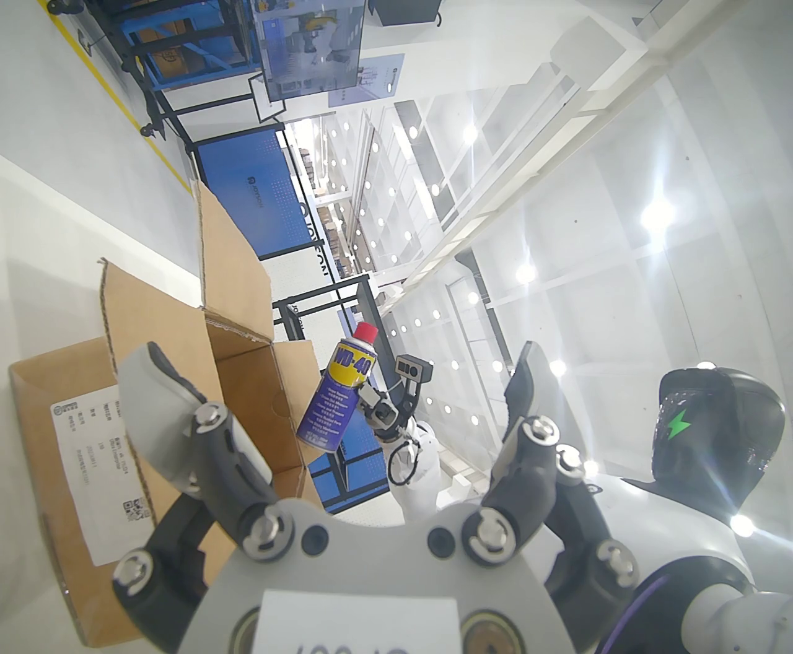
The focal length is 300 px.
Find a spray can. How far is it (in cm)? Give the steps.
Position in the image: (341, 388)
Edges: (314, 446), (369, 323)
Apparent span = sqrt((369 - 314)^2 + (446 - 323)^2) = 135 px
Real span ≈ 20.0 cm
Distance from the camera = focal length * real span / apparent span = 300 * 20.0 / 135 = 44.4 cm
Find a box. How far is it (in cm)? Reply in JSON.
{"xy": [75, 407], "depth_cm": 20.3}
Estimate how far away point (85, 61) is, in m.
1.495
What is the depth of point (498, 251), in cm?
584.6
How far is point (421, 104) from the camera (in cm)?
486.7
